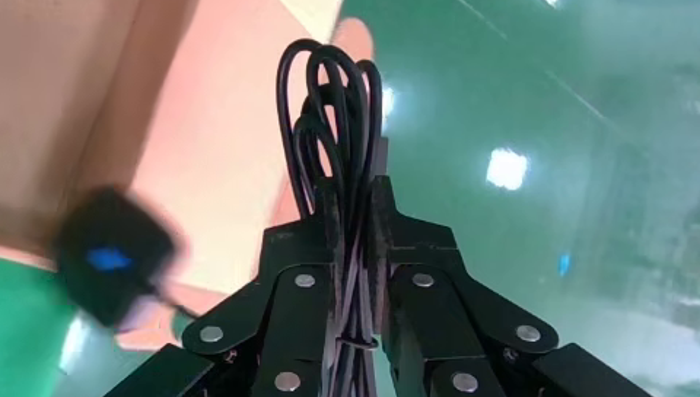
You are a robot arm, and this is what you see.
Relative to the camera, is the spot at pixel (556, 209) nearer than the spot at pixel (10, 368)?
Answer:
No
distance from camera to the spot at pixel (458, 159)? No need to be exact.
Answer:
Approximately 29 inches.
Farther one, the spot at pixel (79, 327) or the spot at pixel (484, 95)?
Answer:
The spot at pixel (484, 95), I'd say.
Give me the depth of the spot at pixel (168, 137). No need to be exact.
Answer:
16 inches from the camera.
